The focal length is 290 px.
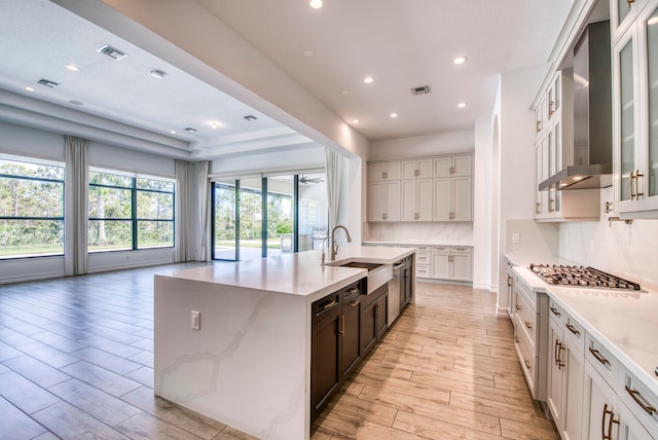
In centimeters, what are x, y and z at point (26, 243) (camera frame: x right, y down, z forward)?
(-635, 49, 617)

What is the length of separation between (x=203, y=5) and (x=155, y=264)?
25.3ft

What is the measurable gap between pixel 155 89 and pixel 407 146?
5.17 m

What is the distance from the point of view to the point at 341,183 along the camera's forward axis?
7.04 metres

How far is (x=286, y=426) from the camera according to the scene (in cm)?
168

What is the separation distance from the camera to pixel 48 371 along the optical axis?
2525 millimetres

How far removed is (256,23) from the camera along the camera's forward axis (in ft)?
9.76

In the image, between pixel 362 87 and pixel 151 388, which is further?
pixel 362 87

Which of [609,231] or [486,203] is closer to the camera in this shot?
[609,231]

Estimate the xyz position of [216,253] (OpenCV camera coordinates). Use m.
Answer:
(-3.54, 1.05, 9.25)

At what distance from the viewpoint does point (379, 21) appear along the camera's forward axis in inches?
117

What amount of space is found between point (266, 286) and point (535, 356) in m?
1.87

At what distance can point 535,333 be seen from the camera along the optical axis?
201cm

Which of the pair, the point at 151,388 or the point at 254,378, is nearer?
the point at 254,378

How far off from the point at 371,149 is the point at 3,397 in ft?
22.6

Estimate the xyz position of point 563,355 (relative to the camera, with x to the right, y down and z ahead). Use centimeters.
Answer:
(132, 76, 165)

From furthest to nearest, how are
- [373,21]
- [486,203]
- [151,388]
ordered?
[486,203] > [373,21] > [151,388]

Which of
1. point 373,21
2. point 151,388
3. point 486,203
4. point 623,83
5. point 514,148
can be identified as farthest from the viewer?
point 486,203

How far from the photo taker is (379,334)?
3.12 m

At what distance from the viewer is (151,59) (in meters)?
3.96

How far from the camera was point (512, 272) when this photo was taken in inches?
126

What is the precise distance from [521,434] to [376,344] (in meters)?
1.48

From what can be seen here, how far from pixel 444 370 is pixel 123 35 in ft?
12.7
